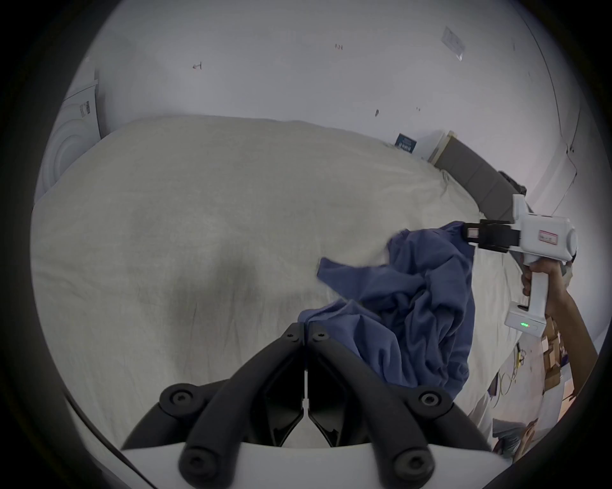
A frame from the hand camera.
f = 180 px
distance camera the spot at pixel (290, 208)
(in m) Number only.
0.316
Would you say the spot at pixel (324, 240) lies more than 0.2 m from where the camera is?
Yes
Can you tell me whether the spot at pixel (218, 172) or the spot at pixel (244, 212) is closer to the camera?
spot at pixel (244, 212)
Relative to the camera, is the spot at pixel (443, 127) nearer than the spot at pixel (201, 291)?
No
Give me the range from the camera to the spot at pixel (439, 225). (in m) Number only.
0.460
